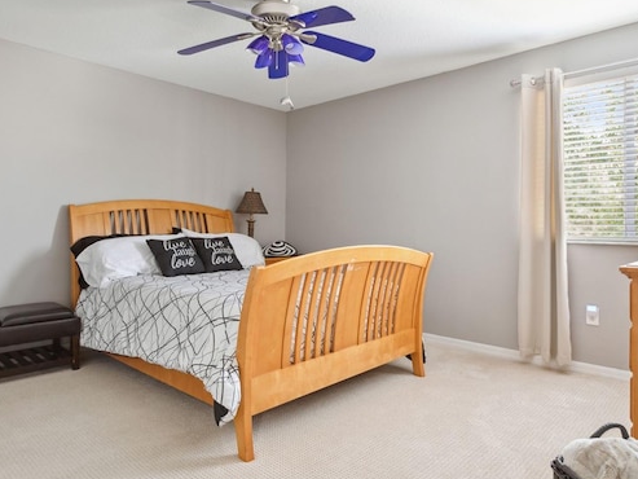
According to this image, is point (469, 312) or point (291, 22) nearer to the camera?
point (291, 22)

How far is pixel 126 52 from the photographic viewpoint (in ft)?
11.6

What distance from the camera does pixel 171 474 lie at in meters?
1.92

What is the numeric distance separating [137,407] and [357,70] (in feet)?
9.99

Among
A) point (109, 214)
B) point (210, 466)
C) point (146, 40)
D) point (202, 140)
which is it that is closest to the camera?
point (210, 466)

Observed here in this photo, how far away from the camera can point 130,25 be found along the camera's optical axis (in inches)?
120

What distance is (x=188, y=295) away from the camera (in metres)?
2.55

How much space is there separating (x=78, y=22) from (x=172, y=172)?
61.7 inches

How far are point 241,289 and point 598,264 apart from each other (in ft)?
8.01

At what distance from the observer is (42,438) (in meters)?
2.25

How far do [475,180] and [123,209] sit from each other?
2982mm

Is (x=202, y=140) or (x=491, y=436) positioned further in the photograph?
(x=202, y=140)

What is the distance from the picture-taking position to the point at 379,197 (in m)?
4.45

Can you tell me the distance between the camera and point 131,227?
404cm

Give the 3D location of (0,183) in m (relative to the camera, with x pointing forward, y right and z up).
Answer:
(3.37, -2.32, 0.41)

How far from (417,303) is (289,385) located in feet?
4.03

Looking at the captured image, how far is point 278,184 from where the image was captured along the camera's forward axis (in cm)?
534

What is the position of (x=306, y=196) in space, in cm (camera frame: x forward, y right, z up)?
(516, -14, 49)

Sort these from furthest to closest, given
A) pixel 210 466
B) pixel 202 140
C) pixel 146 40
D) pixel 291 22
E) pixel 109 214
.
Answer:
pixel 202 140 → pixel 109 214 → pixel 146 40 → pixel 291 22 → pixel 210 466

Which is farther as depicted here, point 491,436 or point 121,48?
point 121,48

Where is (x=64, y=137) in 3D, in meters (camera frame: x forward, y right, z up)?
(3.68, -2.03, 0.81)

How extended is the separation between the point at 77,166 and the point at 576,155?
385 cm

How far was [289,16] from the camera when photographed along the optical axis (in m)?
2.50
